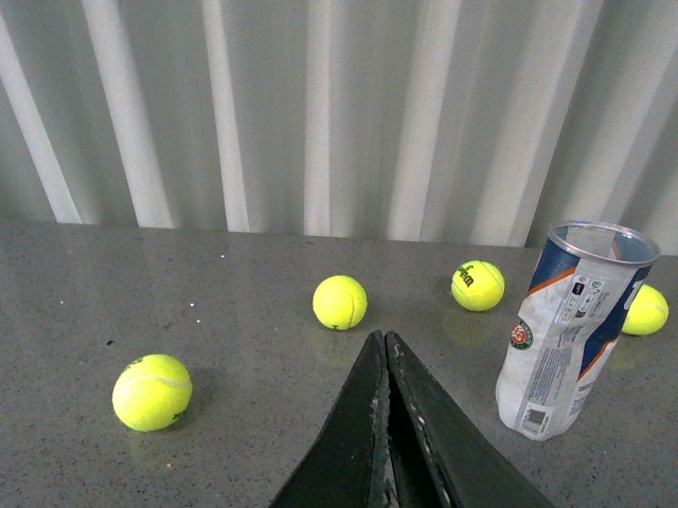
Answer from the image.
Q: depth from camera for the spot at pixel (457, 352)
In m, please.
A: approximately 0.507 m
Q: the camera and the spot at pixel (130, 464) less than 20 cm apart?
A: no
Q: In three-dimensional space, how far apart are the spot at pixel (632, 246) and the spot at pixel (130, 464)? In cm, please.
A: approximately 44.8 cm
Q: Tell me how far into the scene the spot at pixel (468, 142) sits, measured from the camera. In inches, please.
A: approximately 26.0 in
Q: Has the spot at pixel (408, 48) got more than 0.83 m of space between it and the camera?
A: no
